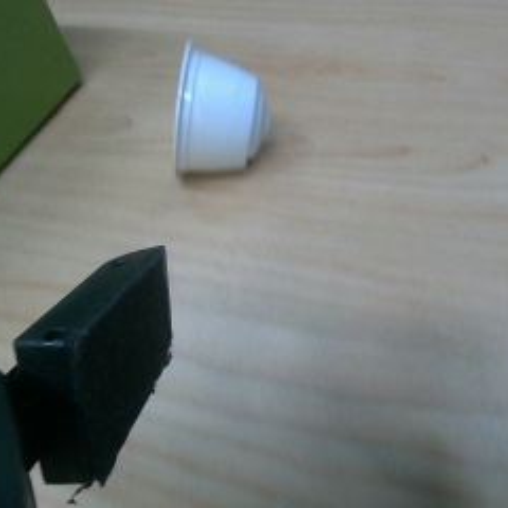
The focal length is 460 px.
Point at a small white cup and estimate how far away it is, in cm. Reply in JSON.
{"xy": [223, 121], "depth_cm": 17.2}
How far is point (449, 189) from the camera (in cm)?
18.3
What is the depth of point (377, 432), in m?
0.129
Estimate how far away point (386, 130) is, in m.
0.209
